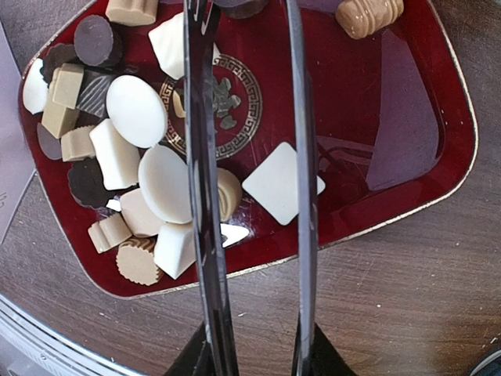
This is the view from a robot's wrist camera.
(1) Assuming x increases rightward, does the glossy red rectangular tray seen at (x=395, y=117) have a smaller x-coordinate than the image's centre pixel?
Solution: no
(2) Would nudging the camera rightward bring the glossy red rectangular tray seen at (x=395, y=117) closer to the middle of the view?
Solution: yes
